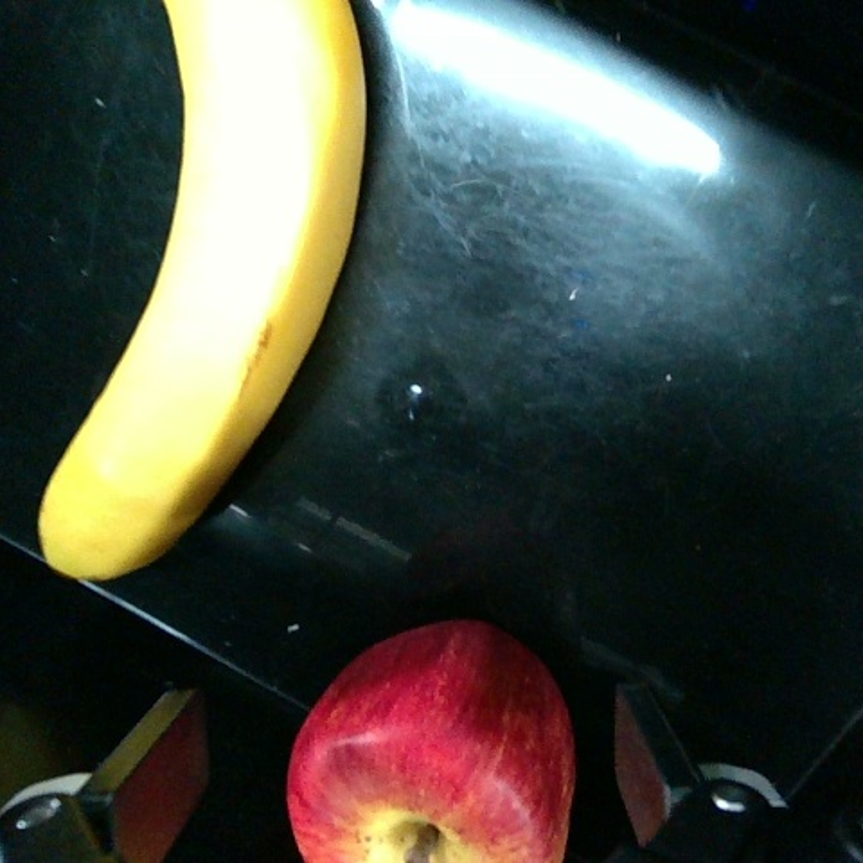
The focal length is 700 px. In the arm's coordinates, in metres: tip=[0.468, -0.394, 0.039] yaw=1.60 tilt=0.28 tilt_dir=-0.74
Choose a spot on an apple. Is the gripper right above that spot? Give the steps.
Apple: pixel (432, 741)
Going straight down, the gripper lands at: (414, 702)
Error right in the image ≈ 0.008 m
Error up in the image ≈ 0.002 m
Image right, in the arm's axes = (cos(yaw), sin(yaw)) = (cos(1.60), sin(1.60)) = (-0.029, 1.000)
Image up, in the arm's axes = (-sin(yaw), cos(yaw)) = (-1.000, -0.029)
Move = error right × image right + error up × image up = 0.008 × (-0.029, 1.000) + 0.002 × (-1.000, -0.029) = (-0.002, 0.008) m
New position = tip + move = (0.468, -0.394) + (-0.002, 0.008) = (0.466, -0.386) m
Length of the move = √((-0.002)² + 0.008²) = 0.008 m
Lined up (within 0.02 m)? 0.008 < 0.02, so yes
